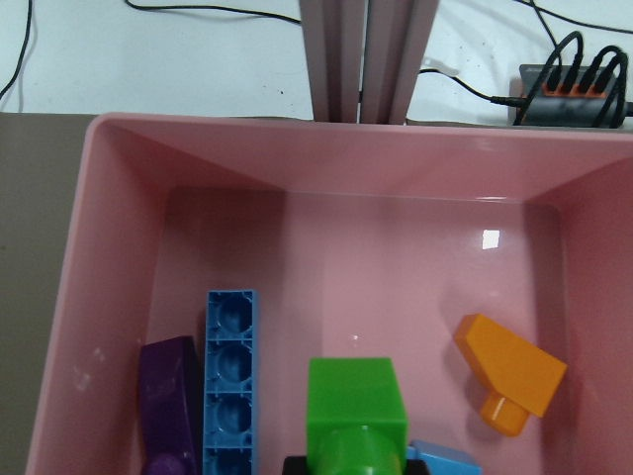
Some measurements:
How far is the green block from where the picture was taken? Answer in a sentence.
The depth of the green block is 142 mm.
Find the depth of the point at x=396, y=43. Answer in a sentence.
From where the picture was taken, the point at x=396, y=43 is about 228 mm away.
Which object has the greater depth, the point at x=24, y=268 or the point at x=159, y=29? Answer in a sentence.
Out of the point at x=24, y=268 and the point at x=159, y=29, the one further from the camera is the point at x=159, y=29.
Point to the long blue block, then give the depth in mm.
x=230, y=387, 298 mm
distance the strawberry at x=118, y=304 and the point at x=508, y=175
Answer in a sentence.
No strawberry in view, so I can't say.
